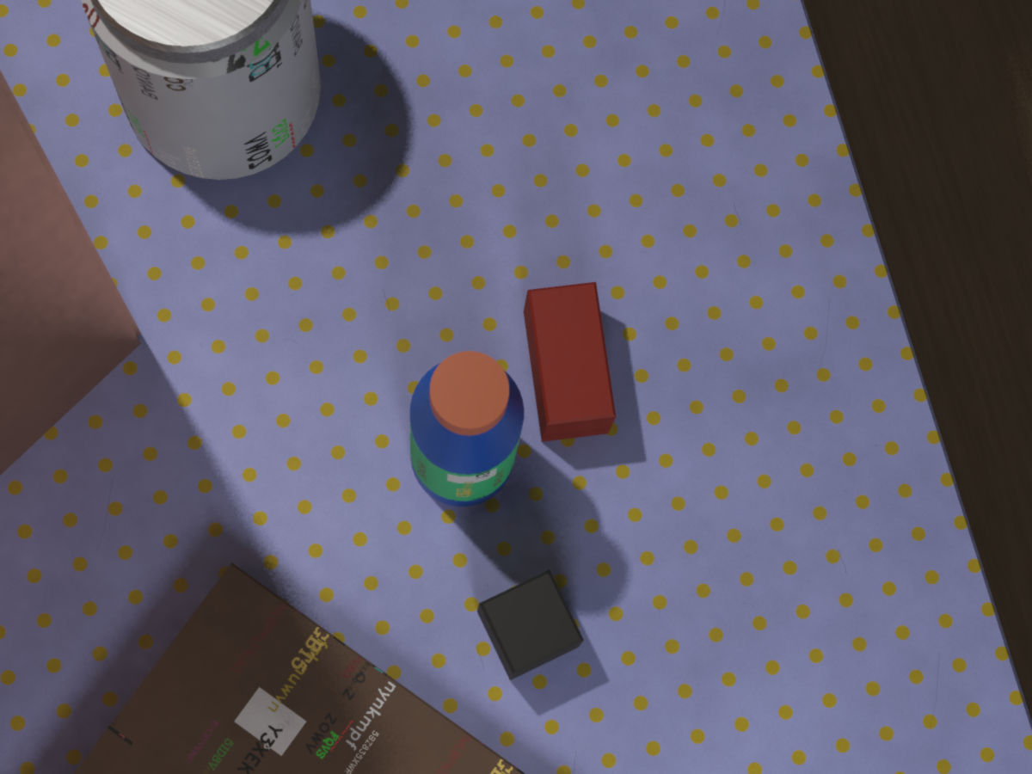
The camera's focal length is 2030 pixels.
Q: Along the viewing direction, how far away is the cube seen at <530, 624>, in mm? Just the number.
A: 845
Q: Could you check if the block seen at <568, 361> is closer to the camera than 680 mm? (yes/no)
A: No.
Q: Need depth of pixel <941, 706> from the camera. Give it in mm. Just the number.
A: 879
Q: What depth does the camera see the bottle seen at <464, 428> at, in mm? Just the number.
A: 762
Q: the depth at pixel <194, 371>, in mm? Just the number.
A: 896
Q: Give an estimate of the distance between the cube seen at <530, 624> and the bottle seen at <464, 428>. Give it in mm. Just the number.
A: 120
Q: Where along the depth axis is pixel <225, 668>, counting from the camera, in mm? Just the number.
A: 854
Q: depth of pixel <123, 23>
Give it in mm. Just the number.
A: 774
